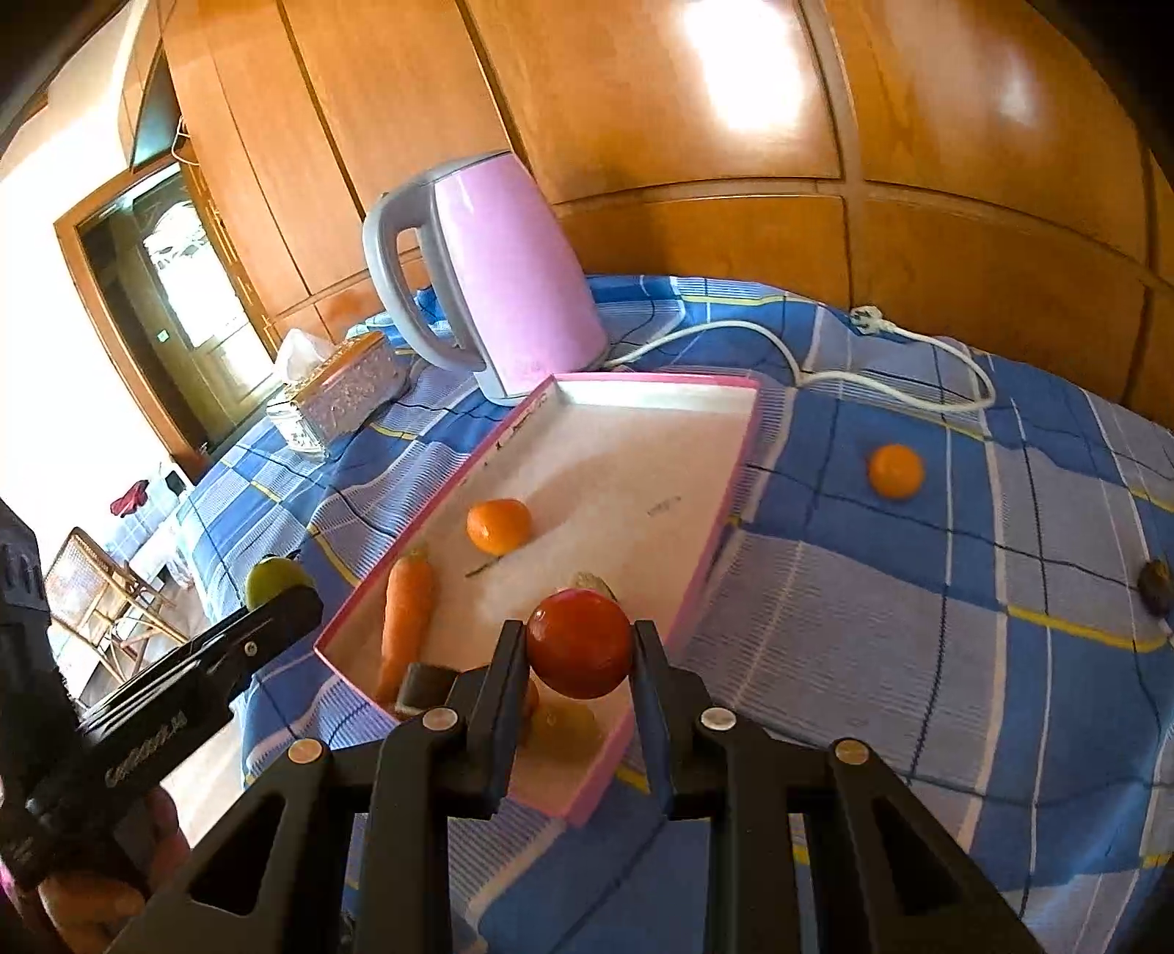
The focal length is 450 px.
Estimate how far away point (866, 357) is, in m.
0.334
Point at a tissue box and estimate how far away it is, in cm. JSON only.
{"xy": [365, 372], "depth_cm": 51.5}
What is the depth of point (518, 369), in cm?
39.9
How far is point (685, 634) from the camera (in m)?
0.211
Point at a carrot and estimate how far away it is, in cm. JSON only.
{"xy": [413, 577], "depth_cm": 25.8}
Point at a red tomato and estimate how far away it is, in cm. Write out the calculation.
Pixel: (577, 634)
Edges: (579, 588), (579, 698)
Size in pixels = 698 - 588 = 110 px
True size ~ 2.8 cm
Distance from the camera = focal length * true size / size in pixels = 450 * 2.8 / 110 = 11.5 cm
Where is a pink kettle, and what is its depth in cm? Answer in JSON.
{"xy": [503, 266], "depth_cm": 34.0}
